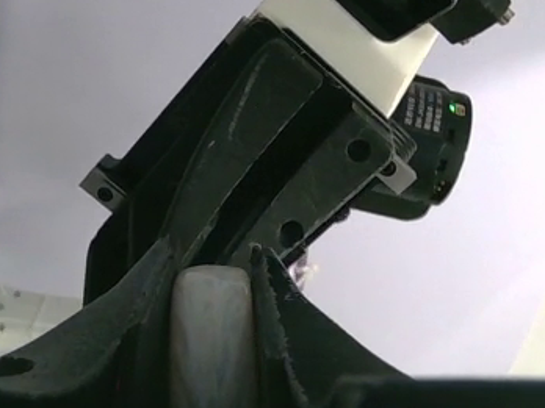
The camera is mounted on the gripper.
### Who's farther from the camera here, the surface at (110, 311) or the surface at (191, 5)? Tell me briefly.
Farther: the surface at (191, 5)

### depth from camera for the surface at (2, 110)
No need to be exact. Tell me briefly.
86 centimetres or so.

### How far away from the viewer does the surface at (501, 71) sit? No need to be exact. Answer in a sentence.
The surface at (501, 71) sits about 85 centimetres away.

